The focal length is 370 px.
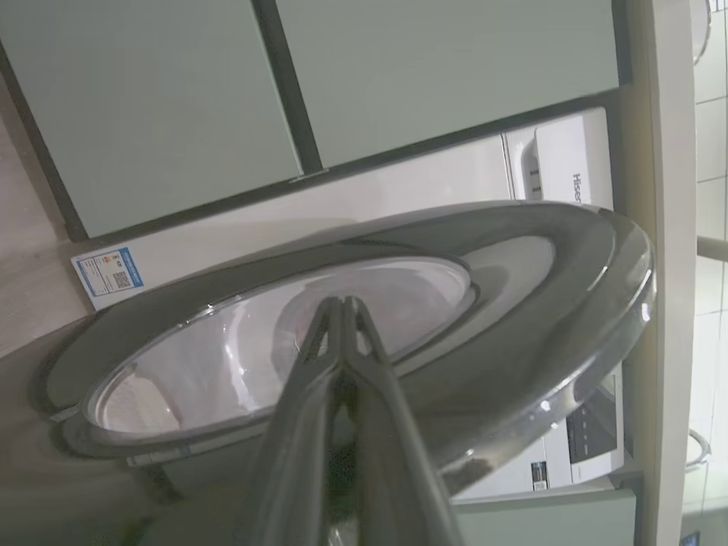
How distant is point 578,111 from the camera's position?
1.447 feet

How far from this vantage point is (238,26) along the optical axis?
446mm

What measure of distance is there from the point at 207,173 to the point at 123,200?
0.15 m

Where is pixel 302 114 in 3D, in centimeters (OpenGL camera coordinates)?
(-8.1, 20.8, -48.0)

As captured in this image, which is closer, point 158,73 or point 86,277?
point 158,73

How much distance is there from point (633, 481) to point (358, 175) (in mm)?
711

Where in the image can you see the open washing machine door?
[551,287]

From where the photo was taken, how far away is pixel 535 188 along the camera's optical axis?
47.9 cm

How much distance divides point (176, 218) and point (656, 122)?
63.5cm

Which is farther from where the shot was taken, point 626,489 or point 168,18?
point 626,489

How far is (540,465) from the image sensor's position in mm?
654

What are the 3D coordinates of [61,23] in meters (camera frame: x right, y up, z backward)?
(-0.418, 0.346, -0.470)

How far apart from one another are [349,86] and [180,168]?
10.49 inches

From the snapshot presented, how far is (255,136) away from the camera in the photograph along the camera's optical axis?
49.0cm

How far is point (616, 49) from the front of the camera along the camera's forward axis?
405 millimetres

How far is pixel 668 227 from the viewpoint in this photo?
1.459 feet

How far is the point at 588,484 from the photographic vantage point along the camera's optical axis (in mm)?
676
